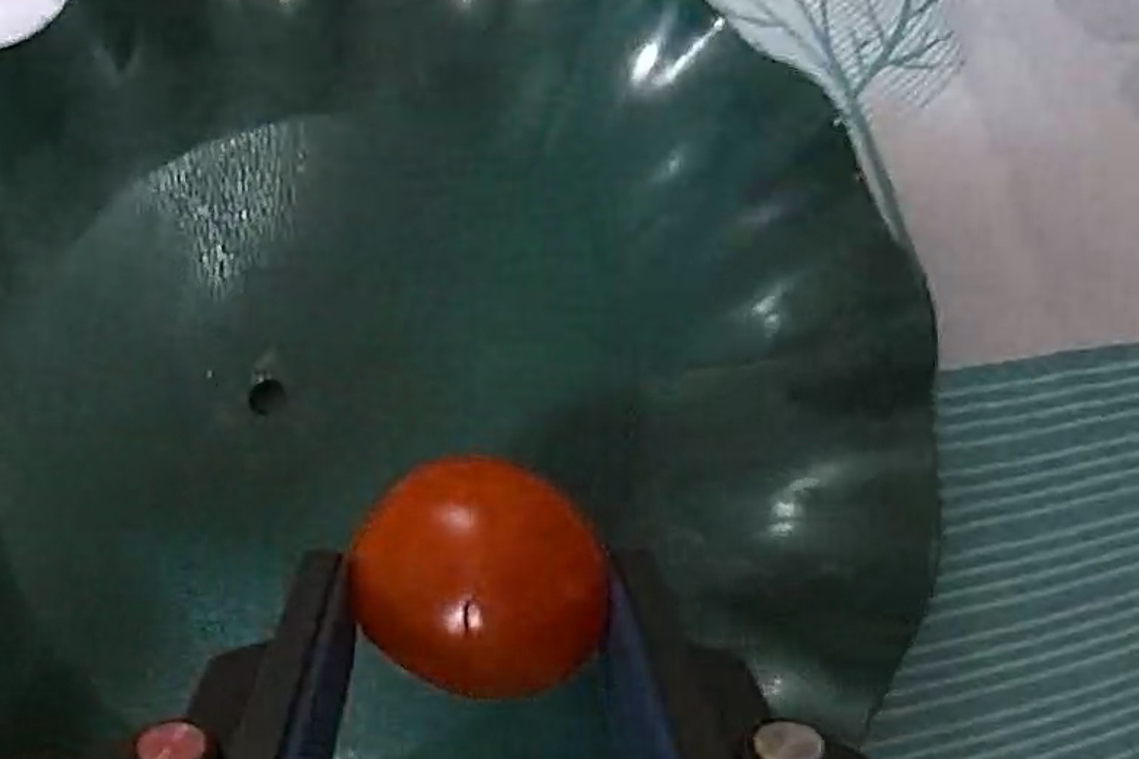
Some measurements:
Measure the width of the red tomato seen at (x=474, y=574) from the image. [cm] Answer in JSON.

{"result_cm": 3.3}

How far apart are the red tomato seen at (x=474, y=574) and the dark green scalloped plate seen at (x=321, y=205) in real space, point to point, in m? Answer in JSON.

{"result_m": 0.106}

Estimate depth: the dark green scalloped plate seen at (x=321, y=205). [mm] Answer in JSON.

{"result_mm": 187}

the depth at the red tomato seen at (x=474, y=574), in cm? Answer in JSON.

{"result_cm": 10.4}

